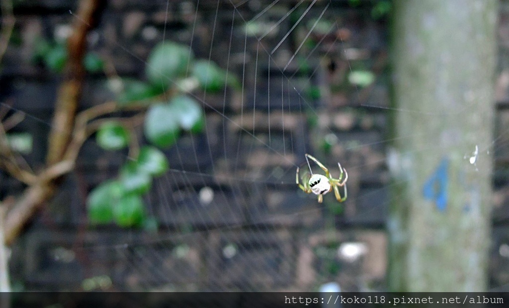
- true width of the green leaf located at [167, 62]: 0.050 metres
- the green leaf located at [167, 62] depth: 0.622 metres
